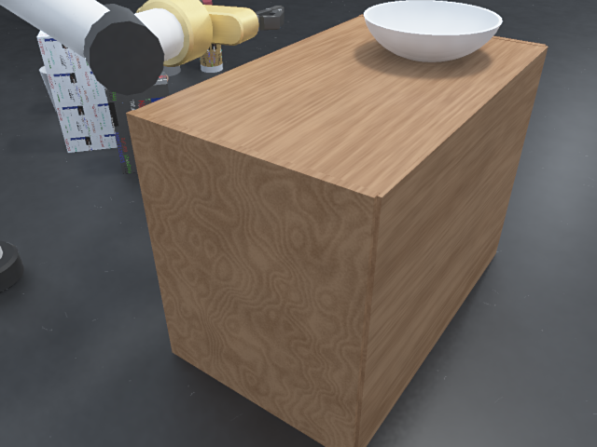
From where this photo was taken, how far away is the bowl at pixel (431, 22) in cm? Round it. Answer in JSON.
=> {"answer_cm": 63}
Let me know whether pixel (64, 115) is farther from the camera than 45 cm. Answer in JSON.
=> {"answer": true}
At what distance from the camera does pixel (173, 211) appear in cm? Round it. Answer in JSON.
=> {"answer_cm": 49}
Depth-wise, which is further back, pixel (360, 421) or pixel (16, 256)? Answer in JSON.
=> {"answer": "pixel (16, 256)"}
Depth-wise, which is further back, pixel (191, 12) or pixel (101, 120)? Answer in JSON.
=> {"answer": "pixel (101, 120)"}
